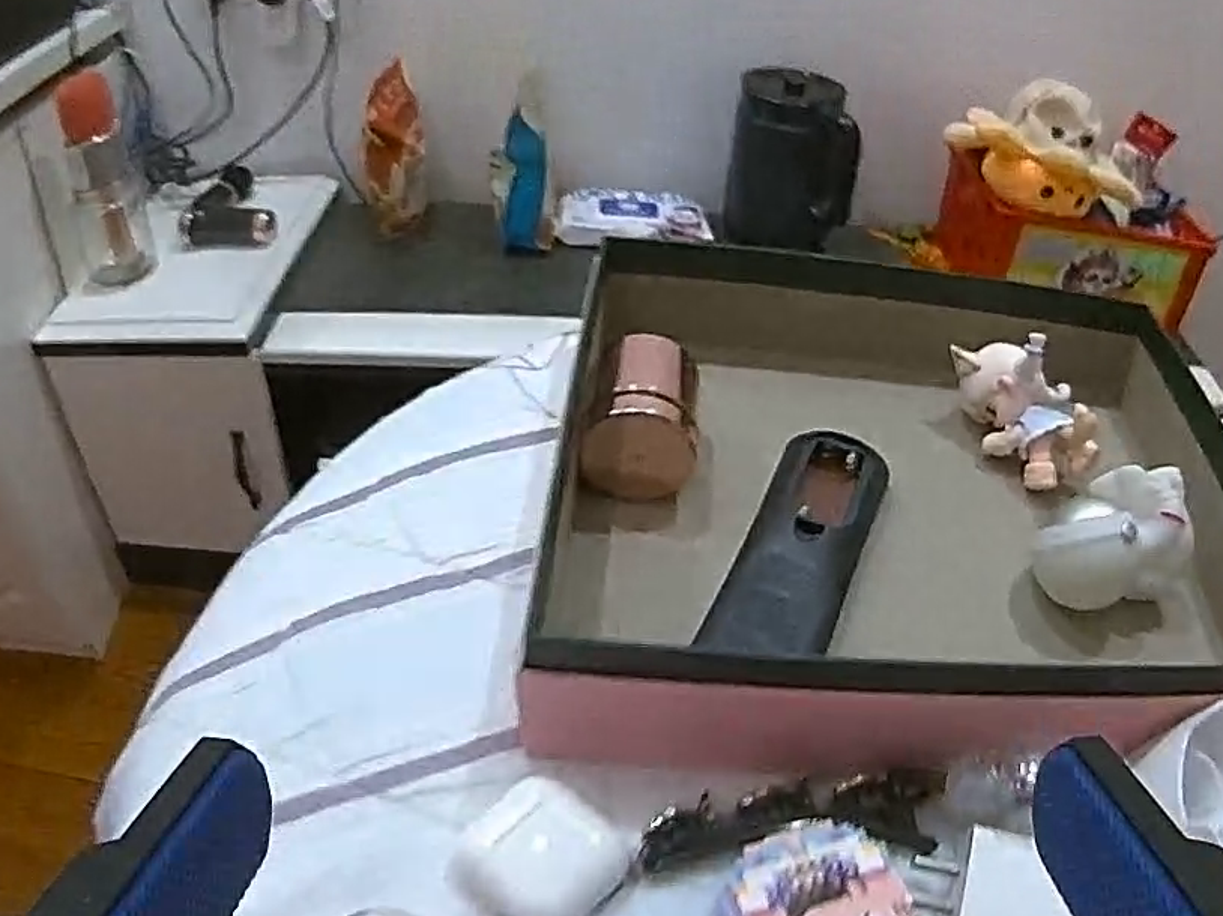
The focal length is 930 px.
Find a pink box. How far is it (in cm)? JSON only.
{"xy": [786, 328], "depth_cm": 43.7}
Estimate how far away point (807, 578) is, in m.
0.327
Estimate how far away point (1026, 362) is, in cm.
38.2
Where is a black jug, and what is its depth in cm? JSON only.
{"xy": [795, 144], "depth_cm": 102.9}
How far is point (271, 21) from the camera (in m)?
1.036
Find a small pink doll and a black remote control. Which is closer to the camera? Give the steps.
Small pink doll: at (1004, 389), depth ≈ 39.2 cm
Black remote control: at (786, 584), depth ≈ 32.4 cm
Depths: 32.4 < 39.2
Closer to the camera: black remote control
